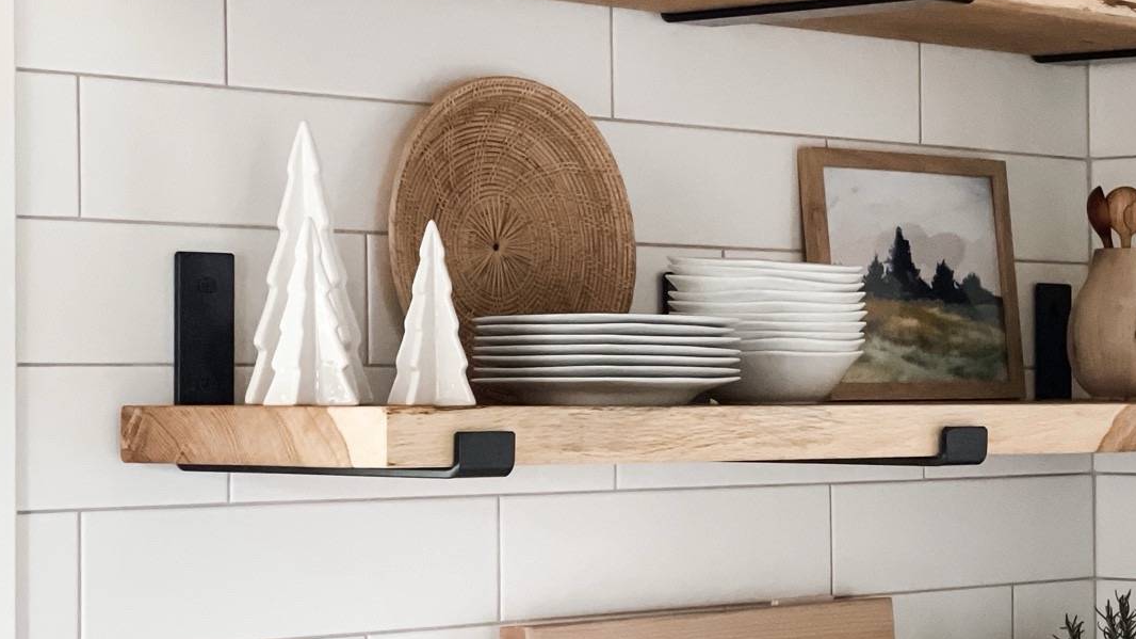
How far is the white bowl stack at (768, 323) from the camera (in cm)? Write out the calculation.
Edge pixels: (667, 303), (865, 303)
True size ≈ 15.9 cm
Size in pixels = 865 - 667 = 198 px
Focal length ≈ 2550 px
Distance = focal length * true size / size in pixels = 2550 * 15.9 / 198 = 204.8 cm
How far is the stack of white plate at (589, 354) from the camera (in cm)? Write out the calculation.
Edge pixels: (469, 359), (741, 359)
True size ≈ 20.2 cm
Size in pixels = 741 - 469 = 272 px
Distance = focal length * true size / size in pixels = 2550 * 20.2 / 272 = 189.4 cm
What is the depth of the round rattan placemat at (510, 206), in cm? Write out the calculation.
Edge pixels: (468, 79), (468, 334)
True size ≈ 20.8 cm
Size in pixels = 334 - 79 = 255 px
Distance = focal length * true size / size in pixels = 2550 * 20.8 / 255 = 208.0 cm
